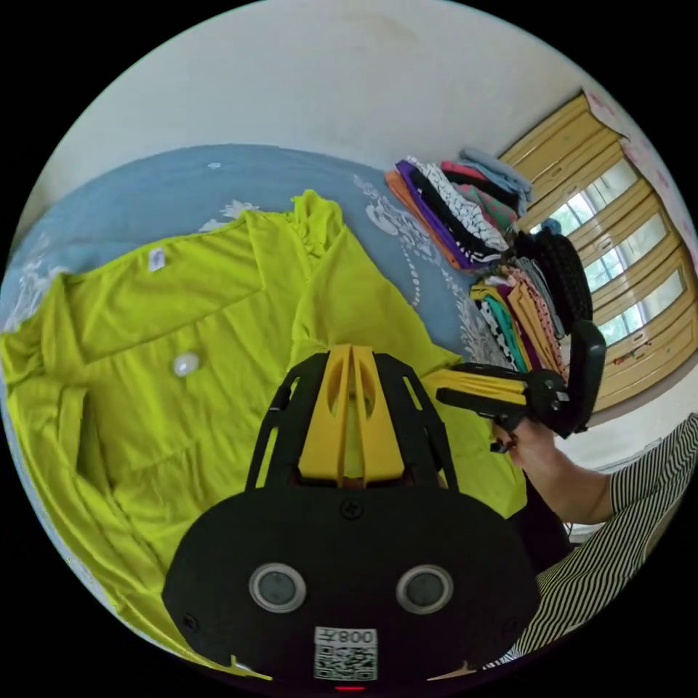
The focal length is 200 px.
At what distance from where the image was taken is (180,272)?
0.699 ft

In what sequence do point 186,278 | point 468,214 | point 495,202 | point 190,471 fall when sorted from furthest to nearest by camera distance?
point 495,202, point 468,214, point 186,278, point 190,471

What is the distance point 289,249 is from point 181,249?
175 millimetres

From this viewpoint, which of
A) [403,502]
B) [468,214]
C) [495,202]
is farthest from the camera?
[495,202]

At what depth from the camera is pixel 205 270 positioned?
23.2 cm

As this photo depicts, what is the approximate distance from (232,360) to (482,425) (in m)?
0.487

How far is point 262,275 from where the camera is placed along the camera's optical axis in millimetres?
269

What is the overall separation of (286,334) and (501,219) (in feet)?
4.598

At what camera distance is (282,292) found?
0.915ft

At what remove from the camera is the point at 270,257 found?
28.4 centimetres

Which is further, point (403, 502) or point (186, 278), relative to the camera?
point (186, 278)

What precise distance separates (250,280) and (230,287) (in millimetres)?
31

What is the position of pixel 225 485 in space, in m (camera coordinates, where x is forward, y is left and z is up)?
(0.169, 0.137, -0.141)

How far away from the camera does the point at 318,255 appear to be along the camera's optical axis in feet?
1.043

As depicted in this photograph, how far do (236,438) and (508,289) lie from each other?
2.599 feet

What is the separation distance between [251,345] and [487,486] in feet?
1.722

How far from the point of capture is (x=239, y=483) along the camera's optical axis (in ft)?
0.581

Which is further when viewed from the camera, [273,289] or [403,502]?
[273,289]

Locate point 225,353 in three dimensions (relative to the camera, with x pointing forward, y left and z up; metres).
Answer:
(0.219, 0.153, 0.001)

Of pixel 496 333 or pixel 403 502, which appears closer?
pixel 403 502

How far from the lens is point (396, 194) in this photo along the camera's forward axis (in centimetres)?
68.9

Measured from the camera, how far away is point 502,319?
55.6cm

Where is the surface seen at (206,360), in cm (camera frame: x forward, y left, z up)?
(20.5, 17.2, -0.6)
